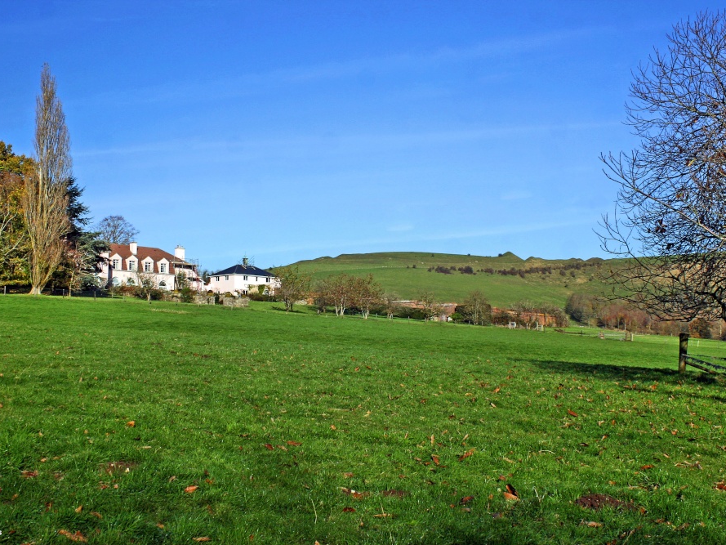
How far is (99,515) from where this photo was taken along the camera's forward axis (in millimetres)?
6014

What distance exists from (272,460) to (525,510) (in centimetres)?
374

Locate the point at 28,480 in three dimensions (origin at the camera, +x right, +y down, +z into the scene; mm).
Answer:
(-4137, 2569, 6711)

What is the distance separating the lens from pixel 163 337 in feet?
90.0

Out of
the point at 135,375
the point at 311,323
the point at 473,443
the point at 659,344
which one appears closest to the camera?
the point at 473,443

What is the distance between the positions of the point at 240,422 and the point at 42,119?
204 ft

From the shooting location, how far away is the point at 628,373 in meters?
23.0

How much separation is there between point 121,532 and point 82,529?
431mm

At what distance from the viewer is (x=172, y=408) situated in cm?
1097

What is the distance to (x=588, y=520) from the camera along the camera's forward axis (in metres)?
6.99

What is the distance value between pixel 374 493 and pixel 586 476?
11.9 feet

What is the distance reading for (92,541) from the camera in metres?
5.47

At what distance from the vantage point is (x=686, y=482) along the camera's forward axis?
8.72 meters

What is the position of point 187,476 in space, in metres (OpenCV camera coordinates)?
(-2.38, 2.77, 7.41)

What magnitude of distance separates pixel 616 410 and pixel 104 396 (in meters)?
11.9

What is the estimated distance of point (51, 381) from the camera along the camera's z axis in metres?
12.3

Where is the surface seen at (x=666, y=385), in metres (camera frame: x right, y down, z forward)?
(9.99, 3.72, 18.50)

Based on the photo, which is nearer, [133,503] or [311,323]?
[133,503]

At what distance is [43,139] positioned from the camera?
5939 cm

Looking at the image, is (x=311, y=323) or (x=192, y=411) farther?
(x=311, y=323)

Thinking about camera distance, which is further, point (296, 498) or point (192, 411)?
point (192, 411)

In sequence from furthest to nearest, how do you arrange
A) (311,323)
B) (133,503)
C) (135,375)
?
1. (311,323)
2. (135,375)
3. (133,503)

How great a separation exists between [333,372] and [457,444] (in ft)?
28.0
